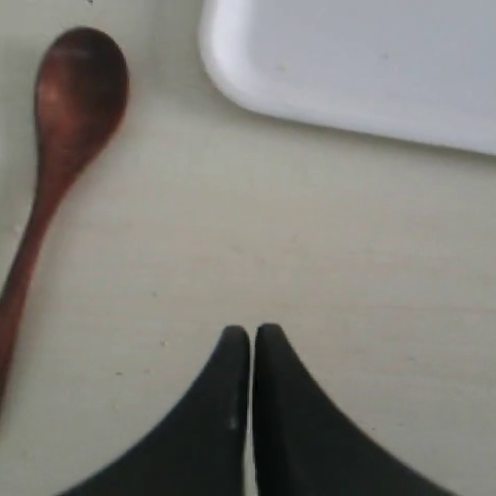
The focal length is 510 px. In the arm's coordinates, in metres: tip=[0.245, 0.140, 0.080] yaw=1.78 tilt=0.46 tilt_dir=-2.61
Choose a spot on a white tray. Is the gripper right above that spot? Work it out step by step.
White tray: pixel (487, 76)
Where the gripper would land: (284, 320)
Error right in the picture ~ 0.082 m
Error up in the picture ~ 0.103 m
Picture right, in the arm's axes = (cos(yaw), sin(yaw)) = (cos(1.78), sin(1.78)) = (-0.208, 0.978)
Picture up, in the arm's axes = (-sin(yaw), cos(yaw)) = (-0.978, -0.208)
Move = error right * picture right + error up * picture up = 0.082 * (-0.208, 0.978) + 0.103 * (-0.978, -0.208) = (-0.118, 0.059) m
Target = tip + move = (0.245, 0.140) + (-0.118, 0.059) = (0.127, 0.199) m
Distance to move = sqrt((-0.118)**2 + 0.059**2) = 0.132 m
Lined up (within 0.02 m)? 0.132 >= 0.02, so no
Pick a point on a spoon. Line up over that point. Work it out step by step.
Spoon: pixel (83, 74)
Where the gripper would land: (284, 320)
Error right in the picture ~ -0.088 m
Error up in the picture ~ 0.102 m
Picture right, in the arm's axes = (cos(yaw), sin(yaw)) = (cos(1.78), sin(1.78)) = (-0.208, 0.978)
Picture up, in the arm's axes = (-sin(yaw), cos(yaw)) = (-0.978, -0.208)
Move = error right * picture right + error up * picture up = -0.088 * (-0.208, 0.978) + 0.102 * (-0.978, -0.208) = (-0.081, -0.107) m
Target = tip + move = (0.245, 0.140) + (-0.081, -0.107) = (0.164, 0.033) m
Distance to move = sqrt((-0.081)**2 + (-0.107)**2) = 0.134 m
Lined up before the move (within 0.02 m)? 0.134 >= 0.02, so no
